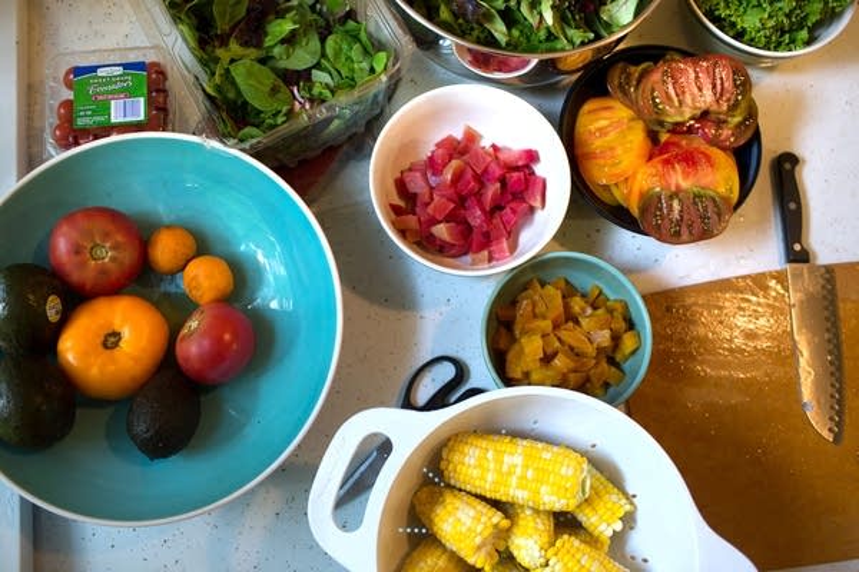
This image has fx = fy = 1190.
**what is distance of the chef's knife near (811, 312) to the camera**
about 118.0 cm

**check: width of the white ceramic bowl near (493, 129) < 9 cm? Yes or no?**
no

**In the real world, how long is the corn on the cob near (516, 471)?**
about 12.8 cm

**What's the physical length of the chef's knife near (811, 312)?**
about 28.8 cm

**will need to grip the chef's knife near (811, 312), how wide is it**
about 4.6 cm

